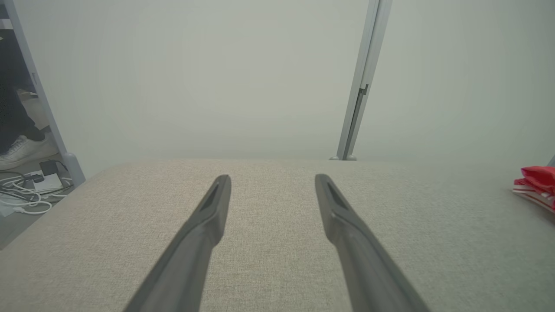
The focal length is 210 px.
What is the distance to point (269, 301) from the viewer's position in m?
0.202

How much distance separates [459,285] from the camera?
224 millimetres

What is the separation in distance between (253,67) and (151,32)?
30.0cm

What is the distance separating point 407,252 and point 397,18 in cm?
68.8

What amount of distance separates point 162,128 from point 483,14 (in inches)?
43.27

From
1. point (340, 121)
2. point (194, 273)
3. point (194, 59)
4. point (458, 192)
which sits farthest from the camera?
point (340, 121)

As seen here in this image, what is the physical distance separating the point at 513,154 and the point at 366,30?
2.906ft

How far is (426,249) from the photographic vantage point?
26.3 cm

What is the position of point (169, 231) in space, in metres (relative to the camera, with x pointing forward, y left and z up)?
(0.270, 0.139, -0.085)

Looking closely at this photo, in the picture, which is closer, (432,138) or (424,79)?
(424,79)

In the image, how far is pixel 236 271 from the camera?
0.226 m

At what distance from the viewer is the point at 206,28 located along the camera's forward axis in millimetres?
589

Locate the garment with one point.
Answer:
(537,184)

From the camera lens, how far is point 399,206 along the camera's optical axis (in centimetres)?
33.7

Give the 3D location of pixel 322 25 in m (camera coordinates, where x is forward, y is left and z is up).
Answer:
(0.610, -0.132, 0.409)

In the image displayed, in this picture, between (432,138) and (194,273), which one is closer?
(194,273)

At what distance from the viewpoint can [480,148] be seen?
0.851 m

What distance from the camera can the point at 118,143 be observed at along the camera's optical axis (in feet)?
2.368
